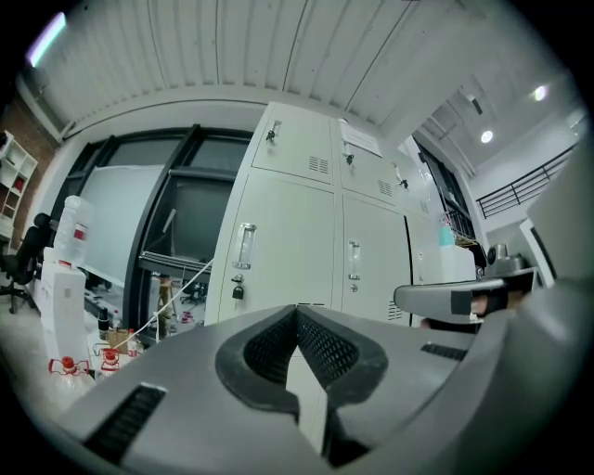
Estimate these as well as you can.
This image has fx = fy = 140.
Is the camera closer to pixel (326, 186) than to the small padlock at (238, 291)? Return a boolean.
False

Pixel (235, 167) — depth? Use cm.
About 124.9 centimeters from the camera.

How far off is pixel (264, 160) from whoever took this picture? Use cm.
40.8 centimeters.

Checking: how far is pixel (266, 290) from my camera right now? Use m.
I'd say 0.320 meters.

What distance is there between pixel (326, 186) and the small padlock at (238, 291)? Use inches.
Around 15.6 inches.

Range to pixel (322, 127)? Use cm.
Estimated at 52.2 centimeters.

